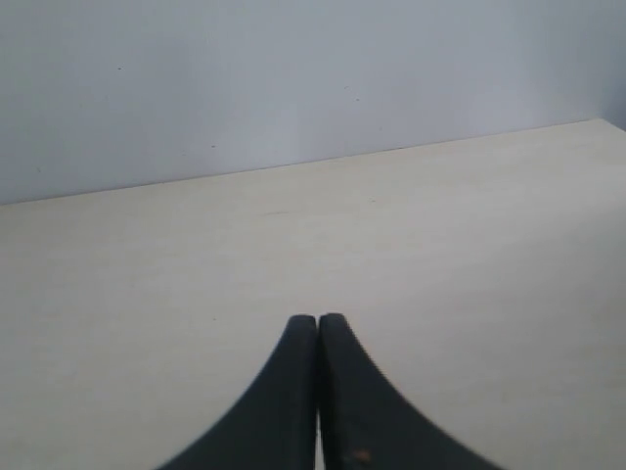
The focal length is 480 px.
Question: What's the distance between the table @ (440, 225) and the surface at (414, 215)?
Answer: 34 millimetres

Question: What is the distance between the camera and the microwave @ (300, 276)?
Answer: not in frame

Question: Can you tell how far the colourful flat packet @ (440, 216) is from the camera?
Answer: not in view

